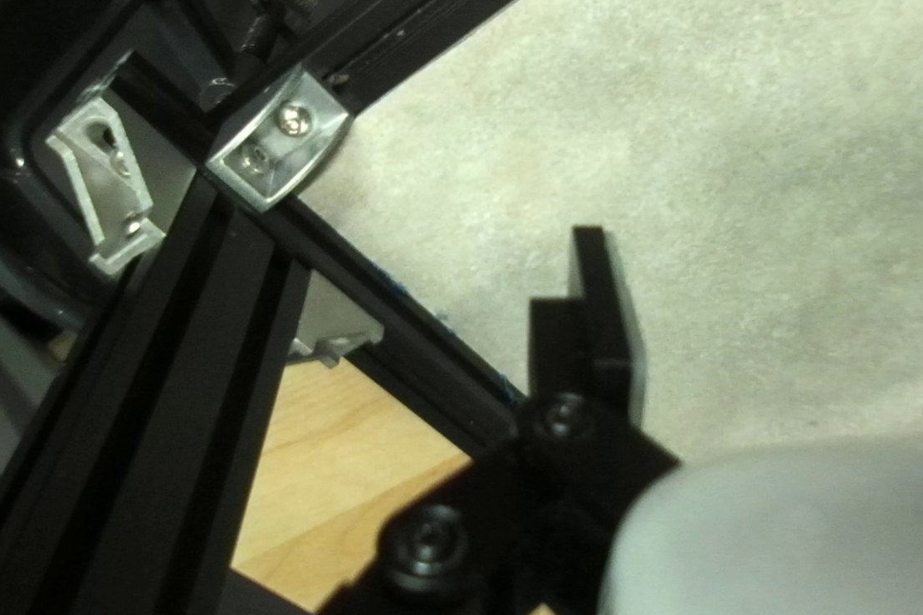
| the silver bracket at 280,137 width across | 0.023m |
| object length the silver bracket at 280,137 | 0.034m |
